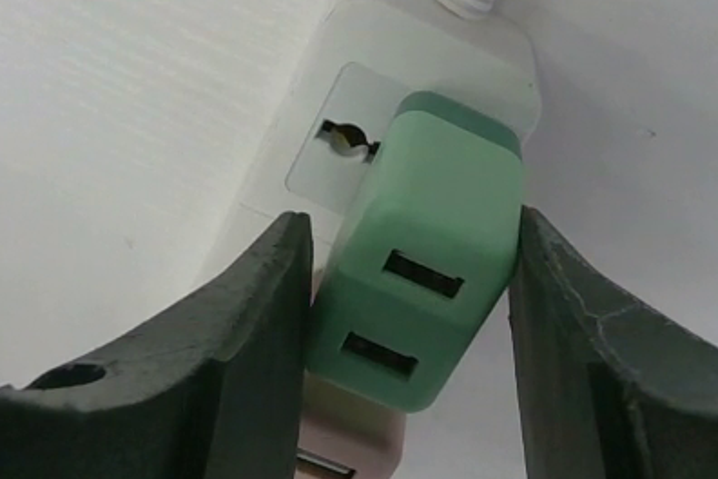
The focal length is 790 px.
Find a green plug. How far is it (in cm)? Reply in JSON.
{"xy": [423, 254], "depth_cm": 12.2}
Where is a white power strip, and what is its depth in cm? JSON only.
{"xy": [390, 49], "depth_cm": 15.6}
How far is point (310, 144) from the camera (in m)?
0.164
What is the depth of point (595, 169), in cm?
19.9
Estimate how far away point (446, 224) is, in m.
0.121
